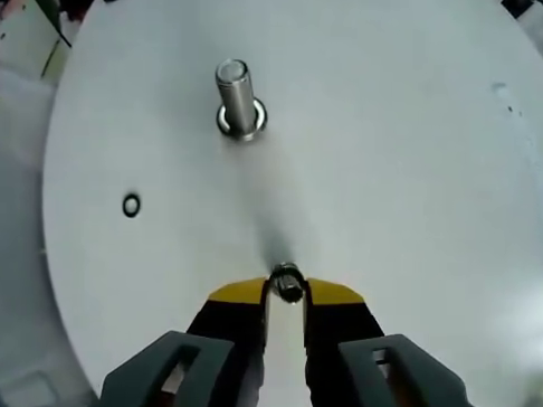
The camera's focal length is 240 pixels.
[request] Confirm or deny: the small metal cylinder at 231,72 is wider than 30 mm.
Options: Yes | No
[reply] No
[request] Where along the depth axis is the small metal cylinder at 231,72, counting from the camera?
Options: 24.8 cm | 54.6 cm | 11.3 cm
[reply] 11.3 cm
